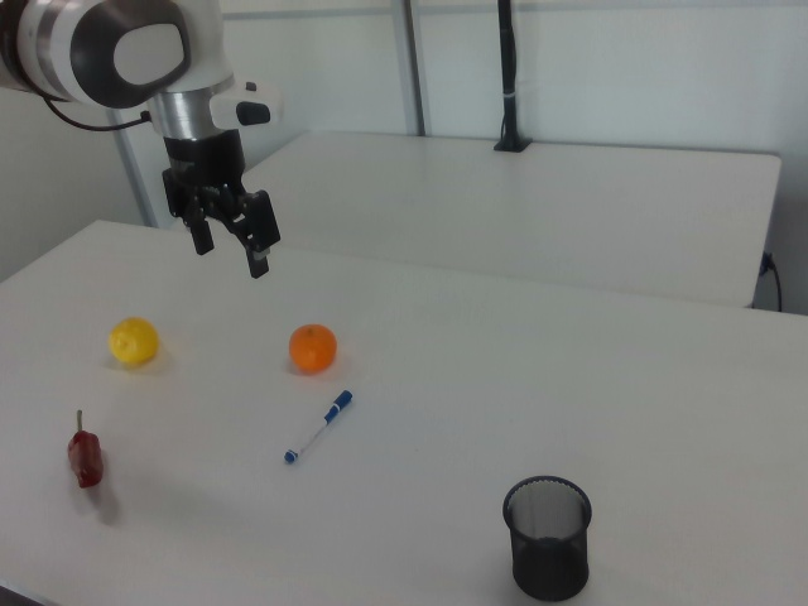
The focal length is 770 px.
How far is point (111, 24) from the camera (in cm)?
62.0
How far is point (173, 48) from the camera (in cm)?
66.5
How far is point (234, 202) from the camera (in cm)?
80.1
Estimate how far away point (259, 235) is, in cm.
80.0
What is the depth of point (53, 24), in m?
0.624
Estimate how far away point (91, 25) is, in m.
0.613
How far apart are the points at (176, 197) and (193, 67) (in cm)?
19.1
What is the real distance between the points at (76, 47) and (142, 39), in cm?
5.2
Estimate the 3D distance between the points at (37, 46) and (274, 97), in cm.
21.4
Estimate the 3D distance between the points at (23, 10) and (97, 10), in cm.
8.0
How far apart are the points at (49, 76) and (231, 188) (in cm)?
20.6
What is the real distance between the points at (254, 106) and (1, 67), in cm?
22.1
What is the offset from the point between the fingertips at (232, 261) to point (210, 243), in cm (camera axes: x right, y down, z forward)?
-3.2, -2.3, 2.2
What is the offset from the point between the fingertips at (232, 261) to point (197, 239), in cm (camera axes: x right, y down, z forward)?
-4.2, -2.7, 0.5
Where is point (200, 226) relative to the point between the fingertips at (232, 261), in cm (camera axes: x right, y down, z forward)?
-3.8, -4.1, 0.2
